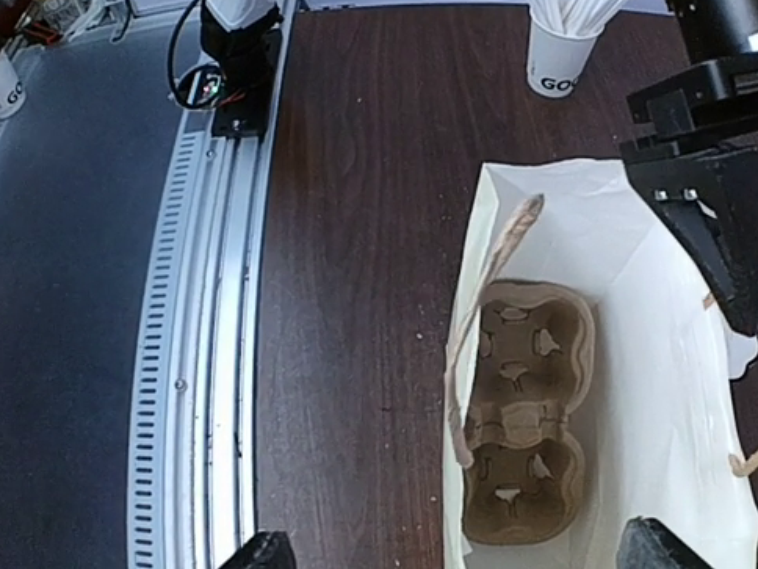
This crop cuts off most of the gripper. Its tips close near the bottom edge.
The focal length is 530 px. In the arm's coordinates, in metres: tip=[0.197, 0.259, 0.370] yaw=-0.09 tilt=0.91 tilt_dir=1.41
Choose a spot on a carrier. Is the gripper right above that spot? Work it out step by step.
Carrier: at (523, 417)
Going straight down, the gripper lands at: (424, 538)
Offset right in the picture: about 0.075 m
Offset up in the picture: about 0.092 m
Picture right, in the arm's axes = (cos(yaw), sin(yaw)) = (cos(-0.09), sin(-0.09)) = (0.996, -0.090)
Picture up, in the arm's axes = (-sin(yaw), cos(yaw)) = (0.090, 0.996)
Move = offset right * picture right + offset up * picture up = 0.075 * (0.996, -0.090) + 0.092 * (0.090, 0.996) = (0.083, 0.085) m
New position = tip + move = (0.197, 0.259) + (0.083, 0.085) = (0.280, 0.344) m
Distance to move = sqrt(0.083^2 + 0.085^2) = 0.119 m
Lined up (within 0.02 m)? 0.119 >= 0.02, so no
